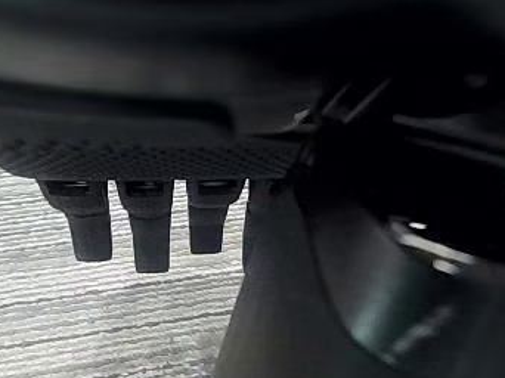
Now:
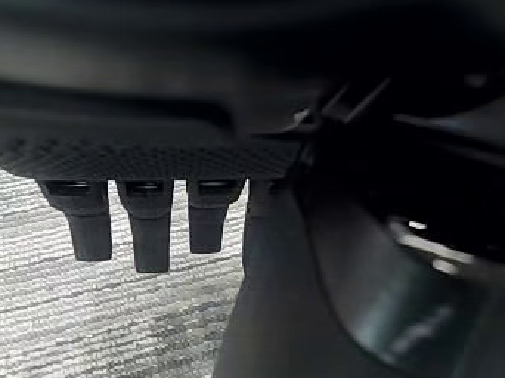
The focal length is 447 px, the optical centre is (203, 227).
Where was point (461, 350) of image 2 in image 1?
on the gripper
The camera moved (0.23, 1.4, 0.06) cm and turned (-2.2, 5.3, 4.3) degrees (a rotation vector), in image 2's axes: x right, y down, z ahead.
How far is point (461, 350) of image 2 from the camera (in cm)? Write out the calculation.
In image 1: it moves with the camera, so can't triangulate
Depth: about 5.5 cm
